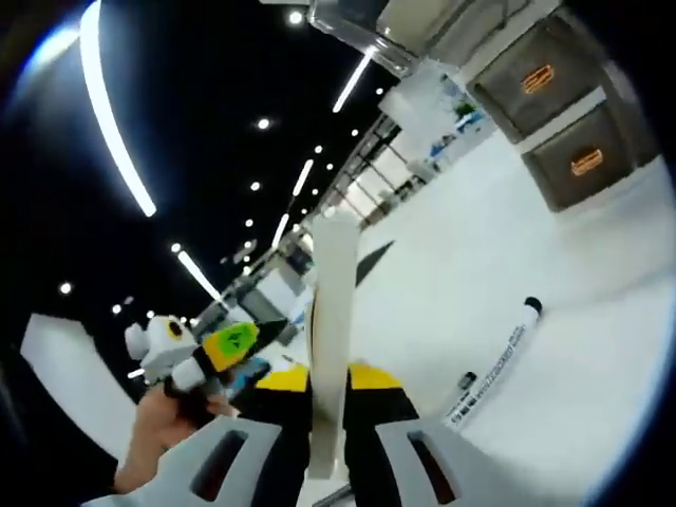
Distance from camera: which is greater, pixel column 256, row 447 or pixel column 337, row 329? Answer in a sentence.
Comparing pixel column 256, row 447 with pixel column 337, row 329, the object at greater depth is pixel column 337, row 329.
What is the depth value of the white whiteboard marker @ column 500, row 369 in mm? Answer in a sentence.
In this image, the depth of the white whiteboard marker @ column 500, row 369 is roughly 89 mm.
From pixel column 504, row 316, how far is the white whiteboard marker @ column 500, row 369 in mm? Reply in plain English.
Straight-line distance, pixel column 504, row 316 to the white whiteboard marker @ column 500, row 369: 47 mm.
Is pixel column 243, row 350 nearer the camera than pixel column 417, row 155, or is it the reverse? Answer in a sentence.
The nearer to the camera, of pixel column 243, row 350 and pixel column 417, row 155, is pixel column 243, row 350.
What is the distance between the camera and pixel column 504, row 316 in mm? Tell me briefly.
The camera depth at pixel column 504, row 316 is 120 mm.
